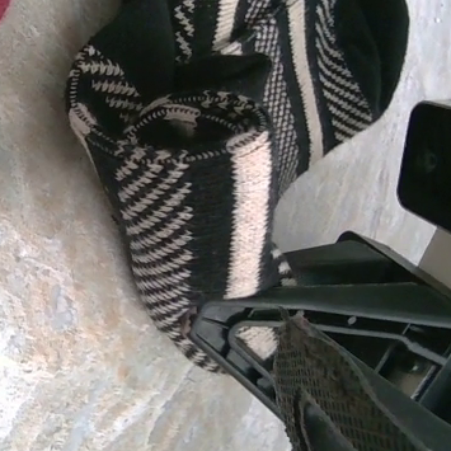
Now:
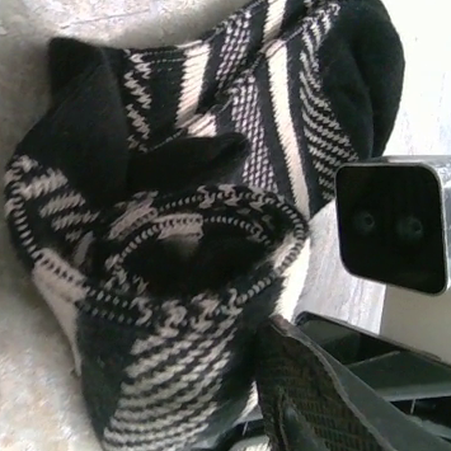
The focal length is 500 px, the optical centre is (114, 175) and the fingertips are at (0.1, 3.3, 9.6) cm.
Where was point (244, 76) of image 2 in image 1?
[267, 18]
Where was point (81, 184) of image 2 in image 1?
[136, 81]
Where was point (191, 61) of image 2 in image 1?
[225, 1]
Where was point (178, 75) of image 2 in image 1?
[215, 11]
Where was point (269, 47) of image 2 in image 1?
out of view
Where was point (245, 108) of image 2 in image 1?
[267, 44]
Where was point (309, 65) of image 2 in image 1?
[325, 19]
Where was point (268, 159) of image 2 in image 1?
[286, 92]
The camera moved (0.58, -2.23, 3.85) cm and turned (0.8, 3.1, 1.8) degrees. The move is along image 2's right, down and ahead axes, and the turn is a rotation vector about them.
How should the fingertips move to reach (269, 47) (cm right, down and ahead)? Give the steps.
Match in image 1: out of view, so can't triangulate
Depth: about 14.8 cm
Right of the camera = (x - centre x) * depth / focal length = (269 - 114) * 14.8 / 500 = 4.6 cm
Down from the camera = (y - centre y) * depth / focal length = (47 - 175) * 14.8 / 500 = -3.8 cm
Offset = (right, down, depth) - fingertips = (4.6, -3.8, 14.8) - (0.1, 3.3, 9.6) = (4.5, -7.1, 5.2) cm
Would closing now pinch that exact spot? no
